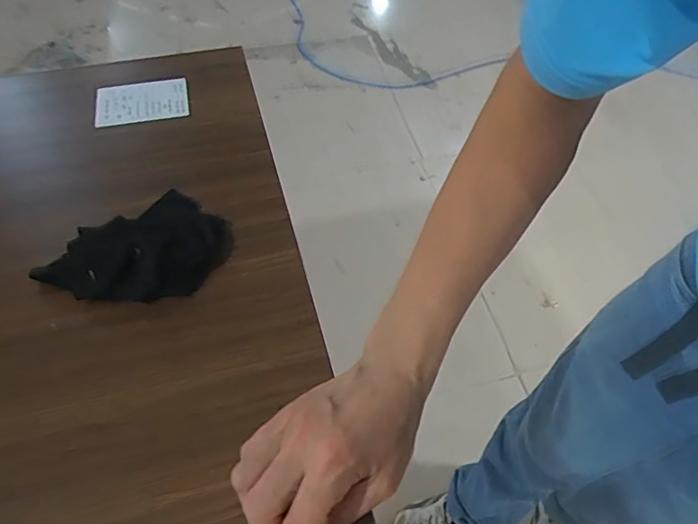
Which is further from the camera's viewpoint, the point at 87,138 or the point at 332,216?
the point at 332,216

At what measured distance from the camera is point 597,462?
66.3 cm

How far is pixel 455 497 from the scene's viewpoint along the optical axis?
3.285 feet

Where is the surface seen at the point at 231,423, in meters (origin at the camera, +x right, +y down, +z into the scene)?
(-0.088, 0.121, 0.379)

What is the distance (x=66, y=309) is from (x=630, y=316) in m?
0.576

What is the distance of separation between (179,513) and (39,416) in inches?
5.28

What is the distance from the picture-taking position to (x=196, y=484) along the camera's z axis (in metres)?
0.353

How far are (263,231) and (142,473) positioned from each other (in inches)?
9.09

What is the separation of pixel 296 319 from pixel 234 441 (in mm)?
110

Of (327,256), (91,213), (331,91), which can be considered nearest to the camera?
(91,213)

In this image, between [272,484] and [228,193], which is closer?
[272,484]

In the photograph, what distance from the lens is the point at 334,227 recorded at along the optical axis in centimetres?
152.0

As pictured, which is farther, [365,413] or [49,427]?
[49,427]

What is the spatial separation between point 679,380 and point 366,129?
1.572 metres

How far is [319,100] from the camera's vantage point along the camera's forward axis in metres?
2.015

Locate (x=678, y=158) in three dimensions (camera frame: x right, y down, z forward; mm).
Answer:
(837, -263, 1285)

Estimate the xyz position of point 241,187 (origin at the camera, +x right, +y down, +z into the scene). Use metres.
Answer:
(-0.112, -0.077, 0.527)

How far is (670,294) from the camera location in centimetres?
51.8

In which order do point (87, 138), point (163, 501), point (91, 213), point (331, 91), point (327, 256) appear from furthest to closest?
point (331, 91) → point (327, 256) → point (87, 138) → point (91, 213) → point (163, 501)

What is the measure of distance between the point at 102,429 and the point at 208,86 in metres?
0.435

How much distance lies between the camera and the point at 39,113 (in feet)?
1.975

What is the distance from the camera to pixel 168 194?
51.6 centimetres

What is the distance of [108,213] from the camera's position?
20.07 inches
